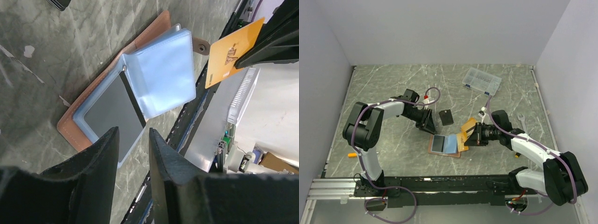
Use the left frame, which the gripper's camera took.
The side-to-side move that centers the gripper on the grey rectangle at (114,109) is 0.7 in to the left.
Depth-wise, along the approach, the grey rectangle at (114,109) lies in front of the fingers by 1.4 in.
